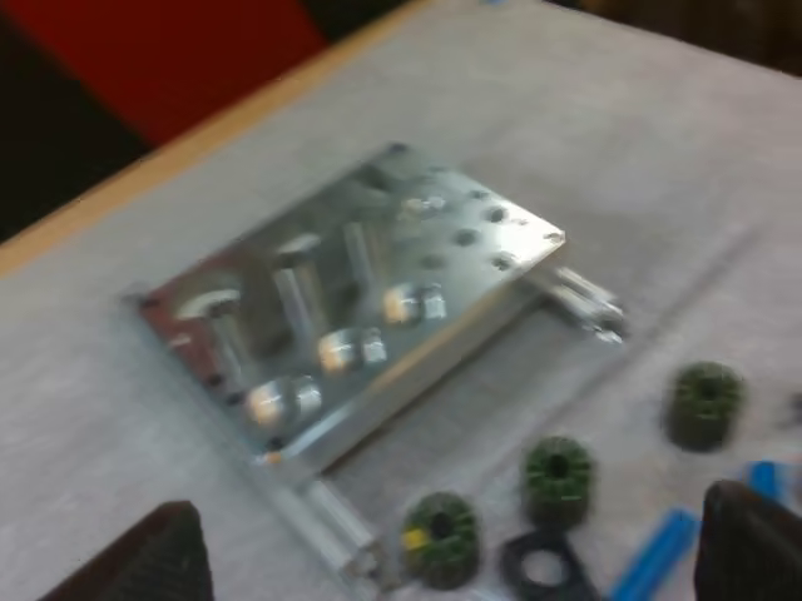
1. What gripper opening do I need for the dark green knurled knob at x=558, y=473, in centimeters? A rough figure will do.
4 cm
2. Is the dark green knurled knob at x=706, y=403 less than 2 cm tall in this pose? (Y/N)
N
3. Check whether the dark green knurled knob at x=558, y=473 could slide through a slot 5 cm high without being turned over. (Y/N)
Y
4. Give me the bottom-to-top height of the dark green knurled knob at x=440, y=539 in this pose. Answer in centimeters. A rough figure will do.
4 cm
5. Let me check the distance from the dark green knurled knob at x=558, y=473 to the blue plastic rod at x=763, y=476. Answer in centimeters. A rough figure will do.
11 cm
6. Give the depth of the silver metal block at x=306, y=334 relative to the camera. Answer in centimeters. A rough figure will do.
48 cm
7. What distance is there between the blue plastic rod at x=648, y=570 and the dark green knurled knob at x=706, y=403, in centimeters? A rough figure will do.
10 cm
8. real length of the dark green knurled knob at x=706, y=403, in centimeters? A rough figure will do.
5 cm
